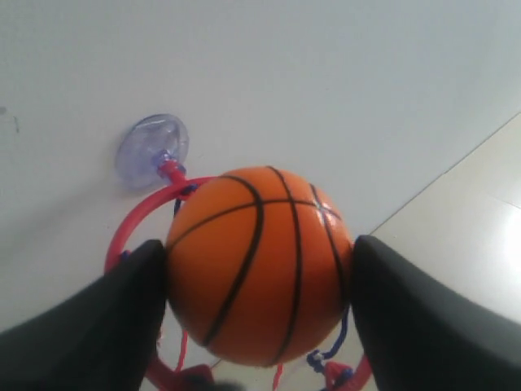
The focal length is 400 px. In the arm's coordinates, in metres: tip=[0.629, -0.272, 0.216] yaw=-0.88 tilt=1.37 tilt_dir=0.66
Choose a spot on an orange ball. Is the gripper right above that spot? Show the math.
Orange ball: pixel (259, 265)
Where the gripper would land: (264, 284)
Error right in the image ≈ -0.004 m
Error up in the image ≈ -0.011 m (measured parallel to the ground, though from here the point appears above the landing spot)
Image right, in the arm's axes = (cos(yaw), sin(yaw)) = (cos(-0.88), sin(-0.88)) = (0.637, -0.771)
Image up, in the arm's axes = (-sin(yaw), cos(yaw)) = (0.771, 0.637)
Move = error right × image right + error up × image up = -0.004 × (0.637, -0.771) + (-0.011) × (0.771, 0.637) = (-0.011, -0.004) m
Target = tip + move = (0.629, -0.272) + (-0.011, -0.004) = (0.618, -0.276) m
Length of the move = √((-0.011)² + (-0.004)²) = 0.012 m
Lined up (within 0.02 m)? 0.012 < 0.02, so yes
